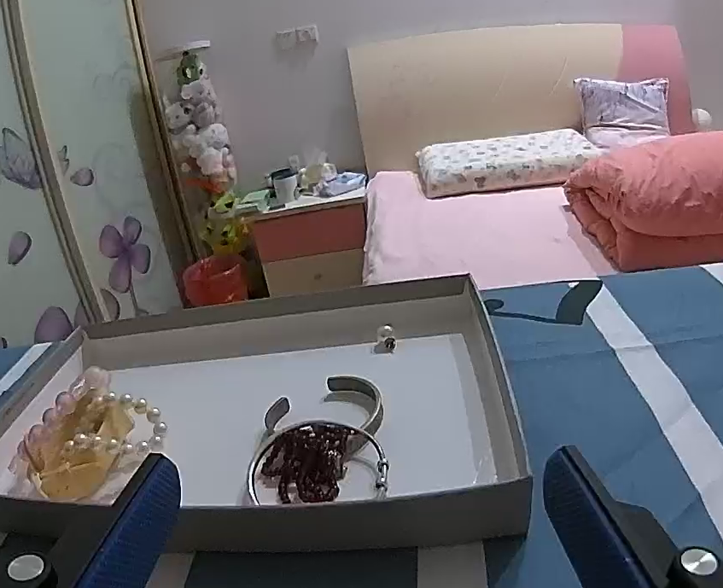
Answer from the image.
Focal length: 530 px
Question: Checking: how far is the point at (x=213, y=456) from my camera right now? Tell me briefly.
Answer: Estimated at 28.2 centimeters.

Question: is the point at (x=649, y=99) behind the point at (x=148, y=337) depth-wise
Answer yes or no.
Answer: yes

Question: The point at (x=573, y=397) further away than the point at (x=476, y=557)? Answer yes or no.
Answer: yes

